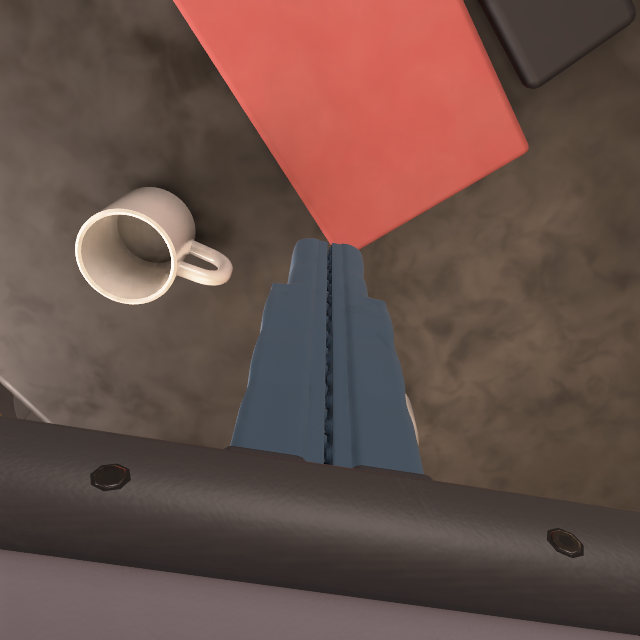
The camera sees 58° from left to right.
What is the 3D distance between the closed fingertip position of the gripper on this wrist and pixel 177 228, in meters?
0.232

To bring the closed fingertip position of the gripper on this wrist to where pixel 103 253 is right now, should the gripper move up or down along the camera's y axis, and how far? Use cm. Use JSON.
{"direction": "up", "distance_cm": 3.3}

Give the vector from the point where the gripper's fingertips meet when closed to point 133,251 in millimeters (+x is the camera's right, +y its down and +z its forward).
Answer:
(-153, -39, 258)

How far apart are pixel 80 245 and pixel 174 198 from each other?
3.27 inches

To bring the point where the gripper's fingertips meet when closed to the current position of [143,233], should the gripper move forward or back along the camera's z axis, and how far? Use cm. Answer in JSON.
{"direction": "forward", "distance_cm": 25.1}

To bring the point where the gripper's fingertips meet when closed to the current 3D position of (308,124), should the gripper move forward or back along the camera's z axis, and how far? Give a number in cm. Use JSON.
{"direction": "forward", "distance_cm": 19.4}

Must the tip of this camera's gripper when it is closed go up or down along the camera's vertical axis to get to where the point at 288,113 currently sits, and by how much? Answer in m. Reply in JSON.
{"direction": "up", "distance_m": 0.127}

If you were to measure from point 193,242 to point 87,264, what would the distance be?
8.2 centimetres

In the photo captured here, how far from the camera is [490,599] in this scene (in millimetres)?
64

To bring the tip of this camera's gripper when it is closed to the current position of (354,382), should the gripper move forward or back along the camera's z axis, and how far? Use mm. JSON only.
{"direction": "back", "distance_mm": 88}

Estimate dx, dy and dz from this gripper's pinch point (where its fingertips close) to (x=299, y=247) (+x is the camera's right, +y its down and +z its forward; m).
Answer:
(-0.008, -0.007, -0.016)

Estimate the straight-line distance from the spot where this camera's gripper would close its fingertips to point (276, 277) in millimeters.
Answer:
276

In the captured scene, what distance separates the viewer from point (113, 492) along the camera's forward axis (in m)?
0.069

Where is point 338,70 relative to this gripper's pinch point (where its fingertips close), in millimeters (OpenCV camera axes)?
(11, -151, 178)

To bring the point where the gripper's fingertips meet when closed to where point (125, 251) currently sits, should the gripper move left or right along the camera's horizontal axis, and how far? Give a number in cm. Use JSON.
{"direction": "left", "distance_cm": 15.8}

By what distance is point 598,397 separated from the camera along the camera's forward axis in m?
0.529

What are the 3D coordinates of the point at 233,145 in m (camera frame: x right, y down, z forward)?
(-0.066, -0.132, 0.433)

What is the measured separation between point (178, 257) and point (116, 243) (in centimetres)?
8.3

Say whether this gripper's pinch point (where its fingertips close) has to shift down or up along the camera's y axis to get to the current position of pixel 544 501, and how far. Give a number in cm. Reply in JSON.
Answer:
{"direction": "down", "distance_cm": 4.3}

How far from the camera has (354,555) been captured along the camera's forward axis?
0.066 m
